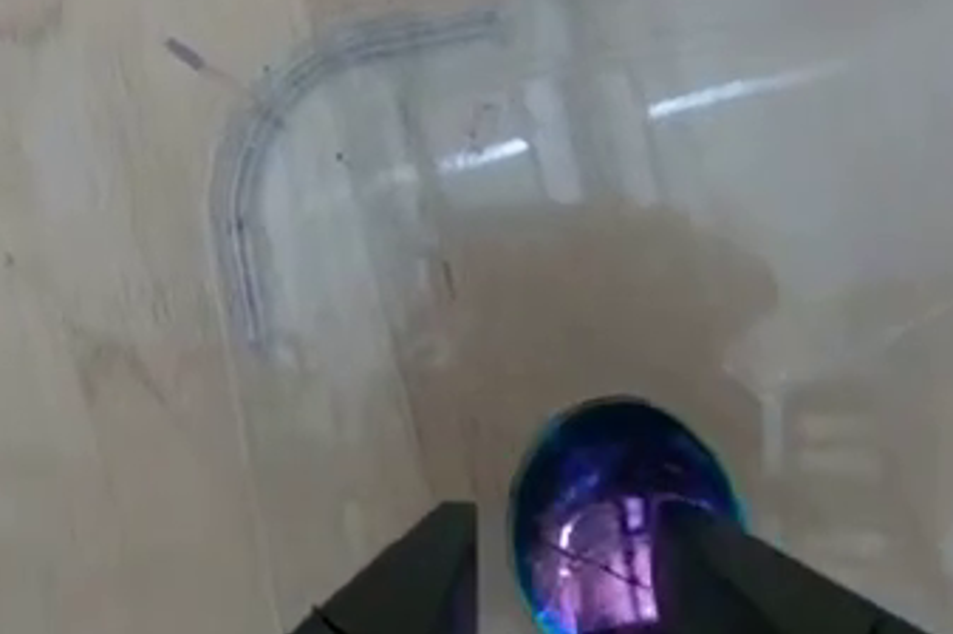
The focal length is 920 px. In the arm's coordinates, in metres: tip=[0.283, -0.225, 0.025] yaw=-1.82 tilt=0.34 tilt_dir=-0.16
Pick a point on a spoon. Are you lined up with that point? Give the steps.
Spoon: at (609, 544)
Where the gripper would land: (560, 525)
Gap right in the image ≈ 0.007 m
Gap up in the image ≈ -0.002 m
Image right, in the arm's axes = (cos(yaw), sin(yaw)) = (cos(-1.82), sin(-1.82)) = (-0.247, -0.969)
Image up, in the arm's axes = (-sin(yaw), cos(yaw)) = (0.969, -0.247)
Move = gap right * image right + gap up * image up = 0.007 * (-0.247, -0.969) + (-0.002) * (0.969, -0.247) = (-0.004, -0.006) m
New position = tip + move = (0.283, -0.225) + (-0.004, -0.006) = (0.279, -0.231) m
Distance to move = sqrt((-0.004)^2 + (-0.006)^2) = 0.007 m
Lined up (within 0.02 m)? 0.007 < 0.02, so yes
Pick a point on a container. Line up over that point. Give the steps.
Container: at (923, 236)
Where the gripper would land: (560, 525)
Gap right in the image ≈ 0.050 m
Gap up in the image ≈ 0.038 m
Image right, in the arm's axes = (cos(yaw), sin(yaw)) = (cos(-1.82), sin(-1.82)) = (-0.247, -0.969)
Image up, in the arm's axes = (-sin(yaw), cos(yaw)) = (0.969, -0.247)
Move = gap right * image right + gap up * image up = 0.050 * (-0.247, -0.969) + 0.038 * (0.969, -0.247) = (0.024, -0.058) m
New position = tip + move = (0.283, -0.225) + (0.024, -0.058) = (0.307, -0.283) m
Distance to move = sqrt(0.024^2 + (-0.058)^2) = 0.063 m
Lined up before the move (within 0.02 m)? 0.063 >= 0.02, so no
